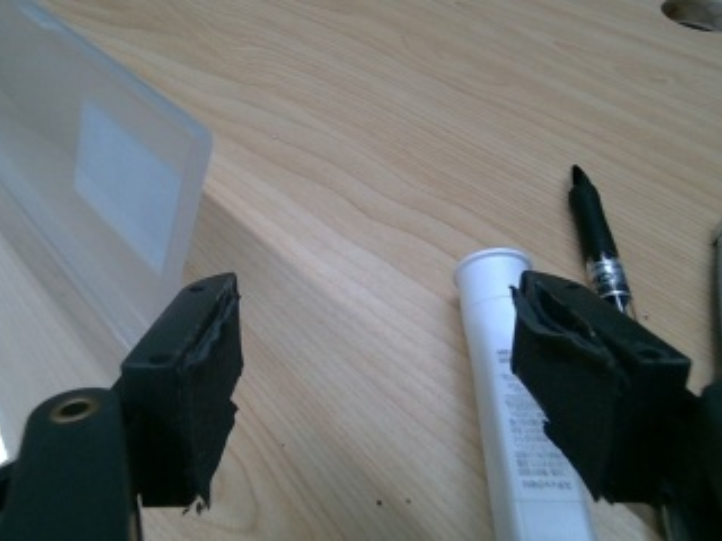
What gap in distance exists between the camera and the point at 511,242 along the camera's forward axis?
202 mm

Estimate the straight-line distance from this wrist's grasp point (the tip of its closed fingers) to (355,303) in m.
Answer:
0.068

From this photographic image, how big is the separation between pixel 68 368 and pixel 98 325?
18 millimetres

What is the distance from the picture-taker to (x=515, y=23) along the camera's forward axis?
318 millimetres

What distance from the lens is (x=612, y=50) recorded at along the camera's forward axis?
0.300m

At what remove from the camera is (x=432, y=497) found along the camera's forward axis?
14.0 cm

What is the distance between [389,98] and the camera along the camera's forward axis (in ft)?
0.861

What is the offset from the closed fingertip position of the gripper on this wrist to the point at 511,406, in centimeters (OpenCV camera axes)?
(3.8, 3.1, 2.3)

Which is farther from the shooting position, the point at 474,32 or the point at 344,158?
the point at 474,32

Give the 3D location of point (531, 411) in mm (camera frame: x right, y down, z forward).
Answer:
(46, 38, 134)

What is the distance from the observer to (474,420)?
15.5 centimetres

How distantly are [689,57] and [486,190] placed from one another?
18.1 cm

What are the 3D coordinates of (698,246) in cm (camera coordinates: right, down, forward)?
(13.5, -1.0, 20.3)

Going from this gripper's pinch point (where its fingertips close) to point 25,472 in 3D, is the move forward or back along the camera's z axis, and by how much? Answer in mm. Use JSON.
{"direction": "back", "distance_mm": 60}

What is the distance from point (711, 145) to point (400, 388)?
0.669 feet

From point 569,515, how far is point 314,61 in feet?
0.837

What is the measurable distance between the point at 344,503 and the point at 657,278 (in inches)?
5.69

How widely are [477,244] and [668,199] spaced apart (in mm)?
92

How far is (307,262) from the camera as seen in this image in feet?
0.627

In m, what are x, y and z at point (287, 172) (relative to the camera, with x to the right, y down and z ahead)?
(-0.034, -0.045, 0.223)

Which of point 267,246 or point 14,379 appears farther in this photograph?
point 267,246

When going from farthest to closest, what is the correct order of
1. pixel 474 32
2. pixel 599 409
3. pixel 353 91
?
pixel 474 32, pixel 353 91, pixel 599 409

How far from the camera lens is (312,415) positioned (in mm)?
153

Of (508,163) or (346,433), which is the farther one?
(508,163)

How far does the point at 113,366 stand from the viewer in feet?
0.525

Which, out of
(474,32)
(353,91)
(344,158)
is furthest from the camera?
(474,32)

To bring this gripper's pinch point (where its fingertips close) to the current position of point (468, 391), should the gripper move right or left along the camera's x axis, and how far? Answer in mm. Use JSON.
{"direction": "right", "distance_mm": 32}
